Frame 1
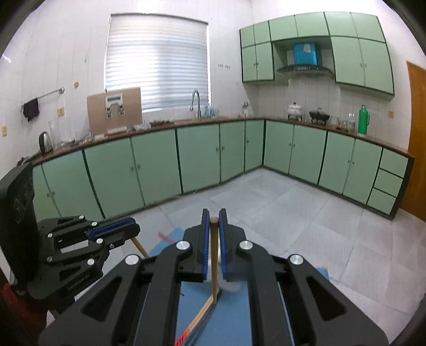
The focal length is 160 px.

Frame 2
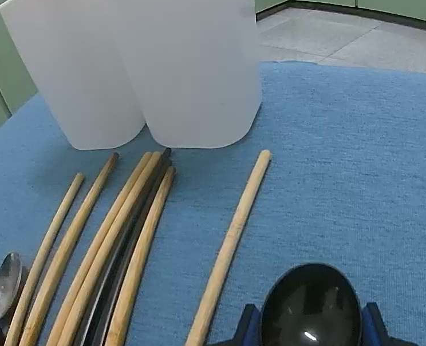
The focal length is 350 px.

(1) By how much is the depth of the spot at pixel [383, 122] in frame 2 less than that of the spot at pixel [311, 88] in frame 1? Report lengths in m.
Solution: 1.67
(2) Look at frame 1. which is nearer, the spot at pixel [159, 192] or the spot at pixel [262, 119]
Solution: spot at pixel [159, 192]
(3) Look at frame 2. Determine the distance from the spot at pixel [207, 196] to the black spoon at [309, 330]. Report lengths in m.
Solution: 0.10
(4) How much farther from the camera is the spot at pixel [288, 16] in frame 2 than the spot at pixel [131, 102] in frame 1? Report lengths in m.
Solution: 0.67
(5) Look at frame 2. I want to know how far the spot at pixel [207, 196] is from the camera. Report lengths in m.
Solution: 0.19
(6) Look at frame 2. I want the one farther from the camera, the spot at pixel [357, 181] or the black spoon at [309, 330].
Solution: spot at pixel [357, 181]
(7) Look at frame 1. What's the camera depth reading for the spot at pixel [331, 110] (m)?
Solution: 1.74
